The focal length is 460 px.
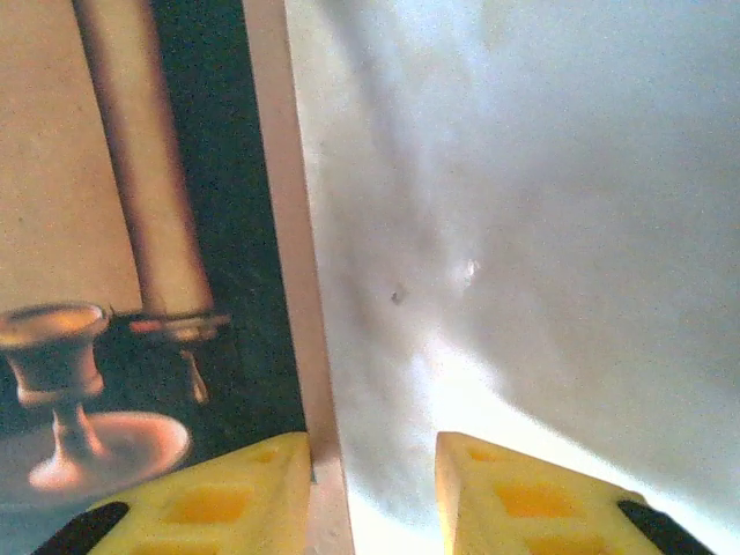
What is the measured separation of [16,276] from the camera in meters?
0.081

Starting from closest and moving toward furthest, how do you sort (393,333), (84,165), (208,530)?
(208,530) < (84,165) < (393,333)

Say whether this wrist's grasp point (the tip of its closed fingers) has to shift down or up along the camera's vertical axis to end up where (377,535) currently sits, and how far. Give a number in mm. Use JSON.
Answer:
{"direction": "down", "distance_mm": 51}

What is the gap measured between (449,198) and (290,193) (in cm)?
3.1

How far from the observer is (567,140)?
0.242ft

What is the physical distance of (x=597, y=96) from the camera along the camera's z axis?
0.069 m

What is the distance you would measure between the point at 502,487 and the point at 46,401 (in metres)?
0.083

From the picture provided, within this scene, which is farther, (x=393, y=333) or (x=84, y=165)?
(x=393, y=333)

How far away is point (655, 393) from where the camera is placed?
0.261 feet

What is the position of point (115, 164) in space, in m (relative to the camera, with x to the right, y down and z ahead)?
(-0.045, -0.021, 0.079)

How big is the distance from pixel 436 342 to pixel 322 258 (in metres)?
0.038

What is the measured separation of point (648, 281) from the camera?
0.242ft

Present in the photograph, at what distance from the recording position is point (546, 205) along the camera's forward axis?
79 millimetres

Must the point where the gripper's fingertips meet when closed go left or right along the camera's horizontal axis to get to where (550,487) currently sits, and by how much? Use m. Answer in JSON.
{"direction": "right", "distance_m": 0.027}

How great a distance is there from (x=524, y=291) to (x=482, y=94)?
0.122ft

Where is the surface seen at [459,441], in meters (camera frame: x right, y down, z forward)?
(0.017, 0.029, 0.084)

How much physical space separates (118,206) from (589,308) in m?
0.086

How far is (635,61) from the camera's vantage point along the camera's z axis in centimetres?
6.4

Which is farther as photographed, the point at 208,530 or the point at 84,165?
the point at 84,165

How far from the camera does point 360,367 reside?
0.127m

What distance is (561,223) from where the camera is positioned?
7.9 cm

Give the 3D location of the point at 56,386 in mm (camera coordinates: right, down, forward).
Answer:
(-59, 20, 84)

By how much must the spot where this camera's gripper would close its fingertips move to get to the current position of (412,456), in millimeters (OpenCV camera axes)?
(11, 13, 34)

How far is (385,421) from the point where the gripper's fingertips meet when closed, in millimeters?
36

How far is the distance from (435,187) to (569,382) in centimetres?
4.7

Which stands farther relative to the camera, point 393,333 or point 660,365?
point 393,333

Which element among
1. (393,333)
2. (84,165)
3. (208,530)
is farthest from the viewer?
(393,333)
